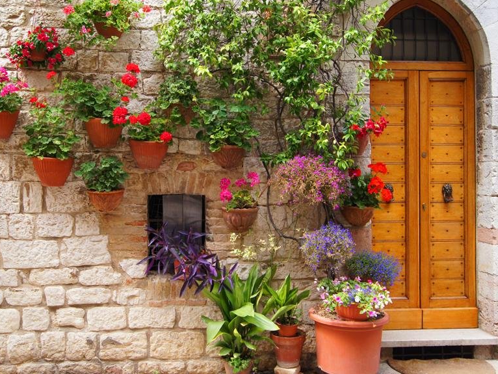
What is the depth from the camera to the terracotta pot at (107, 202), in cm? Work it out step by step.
Opposite edges: (87, 194), (124, 193)
Actual size across the line of sight: about 28.5 cm
Size in pixels = sqrt((124 - 87)^2 + (194 - 193)^2) = 37 px
Focal length: about 520 px
Depth = focal length * actual size / size in pixels = 520 * 28.5 / 37 = 400.5 cm
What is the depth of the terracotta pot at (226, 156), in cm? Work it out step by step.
Opposite edges: (211, 154), (245, 154)
Actual size across the line of sight: about 27.3 cm
Size in pixels = 245 - 211 = 34 px
Depth = focal length * actual size / size in pixels = 520 * 27.3 / 34 = 417.5 cm
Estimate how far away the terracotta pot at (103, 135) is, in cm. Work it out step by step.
Opposite edges: (84, 127), (122, 127)
Actual size across the line of sight: about 29.9 cm
Size in pixels = 122 - 84 = 38 px
Depth = focal length * actual size / size in pixels = 520 * 29.9 / 38 = 409.2 cm
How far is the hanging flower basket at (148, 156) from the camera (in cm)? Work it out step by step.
Opposite edges: (129, 145), (168, 145)
Actual size across the line of sight: about 31.3 cm
Size in pixels = 168 - 129 = 39 px
Depth = focal length * actual size / size in pixels = 520 * 31.3 / 39 = 417.3 cm
